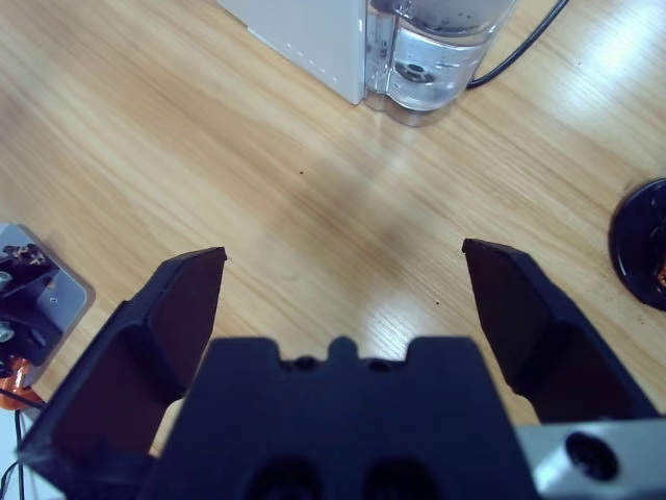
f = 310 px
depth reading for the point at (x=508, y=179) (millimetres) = 259
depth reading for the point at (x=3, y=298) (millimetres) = 239
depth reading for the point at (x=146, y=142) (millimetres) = 279
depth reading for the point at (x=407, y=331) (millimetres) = 256
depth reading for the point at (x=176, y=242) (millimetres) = 272
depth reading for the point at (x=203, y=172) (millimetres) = 274
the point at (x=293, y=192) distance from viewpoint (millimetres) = 269
